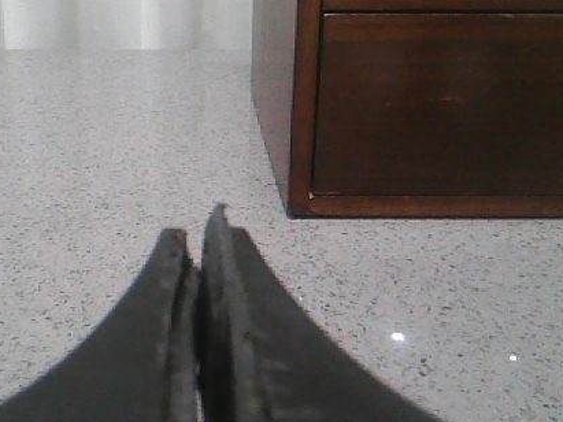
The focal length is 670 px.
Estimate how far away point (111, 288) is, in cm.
31.1
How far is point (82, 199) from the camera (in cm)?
40.3
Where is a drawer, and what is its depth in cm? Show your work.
Position in the image: (441, 104)
Edges: (477, 14), (477, 195)
Span in the image = 195 − 14 = 181 px
Physical span ≈ 10.0 cm
Distance from the camera = focal length × physical span / span in the image = 670 × 10.0 / 181 = 37.0 cm
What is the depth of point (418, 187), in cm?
37.0
